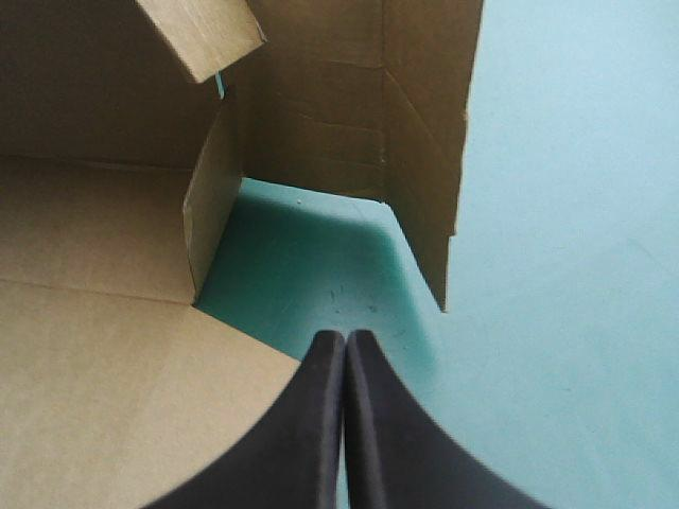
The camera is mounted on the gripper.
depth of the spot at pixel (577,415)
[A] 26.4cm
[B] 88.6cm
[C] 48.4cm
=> [A]
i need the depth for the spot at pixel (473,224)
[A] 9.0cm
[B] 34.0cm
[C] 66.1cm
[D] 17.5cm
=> [B]
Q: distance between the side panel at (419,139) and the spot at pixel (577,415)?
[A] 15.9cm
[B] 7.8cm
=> [A]
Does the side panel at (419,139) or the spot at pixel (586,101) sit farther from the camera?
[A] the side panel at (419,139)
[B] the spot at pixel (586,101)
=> [B]
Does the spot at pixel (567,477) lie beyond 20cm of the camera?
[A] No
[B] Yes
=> [B]
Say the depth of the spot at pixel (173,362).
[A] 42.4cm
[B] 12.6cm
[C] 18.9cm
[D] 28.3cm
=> [D]
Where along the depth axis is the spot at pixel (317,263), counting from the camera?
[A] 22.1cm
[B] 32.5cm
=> [B]
